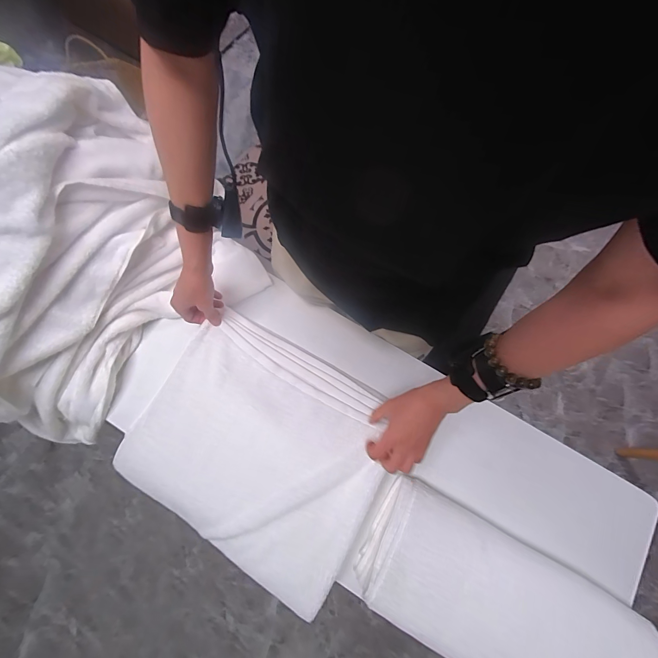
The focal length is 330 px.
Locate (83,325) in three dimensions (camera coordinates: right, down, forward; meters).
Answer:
(-0.413, -0.005, 0.554)

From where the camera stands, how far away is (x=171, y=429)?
55.8cm

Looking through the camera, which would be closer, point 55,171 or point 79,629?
point 55,171

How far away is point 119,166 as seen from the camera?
22.13 inches

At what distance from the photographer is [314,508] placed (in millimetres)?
513

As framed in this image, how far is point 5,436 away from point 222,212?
5.229 ft

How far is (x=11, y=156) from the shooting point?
0.45 metres

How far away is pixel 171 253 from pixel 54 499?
1.25m

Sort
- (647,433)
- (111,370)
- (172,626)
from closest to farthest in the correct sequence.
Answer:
(111,370) < (172,626) < (647,433)

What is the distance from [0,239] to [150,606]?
1316mm

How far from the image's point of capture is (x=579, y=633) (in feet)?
1.51

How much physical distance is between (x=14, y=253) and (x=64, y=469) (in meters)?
1.25

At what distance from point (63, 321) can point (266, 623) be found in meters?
1.22

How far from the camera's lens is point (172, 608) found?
1149 mm

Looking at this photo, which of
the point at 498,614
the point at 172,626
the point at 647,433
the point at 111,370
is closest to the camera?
the point at 498,614

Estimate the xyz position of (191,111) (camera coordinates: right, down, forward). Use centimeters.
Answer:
(-15.1, -23.9, 36.3)

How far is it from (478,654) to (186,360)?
617mm

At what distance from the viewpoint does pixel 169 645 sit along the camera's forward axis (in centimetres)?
111.5

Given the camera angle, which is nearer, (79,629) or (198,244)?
(198,244)

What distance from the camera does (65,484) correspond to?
127.9cm

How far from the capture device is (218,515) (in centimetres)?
53.4

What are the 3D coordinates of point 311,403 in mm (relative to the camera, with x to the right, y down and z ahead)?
(-30, 130, 571)

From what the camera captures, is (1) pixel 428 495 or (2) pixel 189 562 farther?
(2) pixel 189 562
